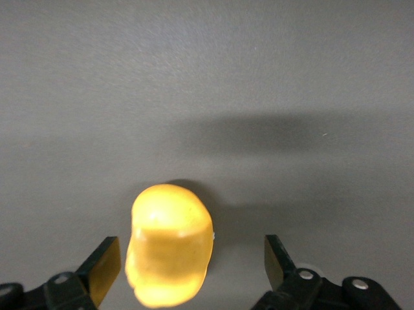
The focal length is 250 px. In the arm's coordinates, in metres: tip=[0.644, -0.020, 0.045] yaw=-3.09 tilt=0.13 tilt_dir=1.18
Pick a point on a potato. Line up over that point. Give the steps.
Potato: pixel (169, 245)
Spot straight below the gripper: (195, 243)
Error right in the image ≈ -0.017 m
Error up in the image ≈ 0.001 m
Image right, in the arm's axes = (cos(yaw), sin(yaw)) = (cos(-3.09), sin(-3.09)) = (-0.999, -0.052)
Image up, in the arm's axes = (-sin(yaw), cos(yaw)) = (0.052, -0.999)
Move = error right × image right + error up × image up = -0.017 × (-0.999, -0.052) + 0.001 × (0.052, -0.999) = (0.017, 0.000) m
Target = tip + move = (0.644, -0.020) + (0.017, 0.000) = (0.661, -0.020) m
Distance to move = √(0.017² + 0.000²) = 0.017 m
Lined up before moving (within 0.02 m)? 0.017 < 0.02, so yes
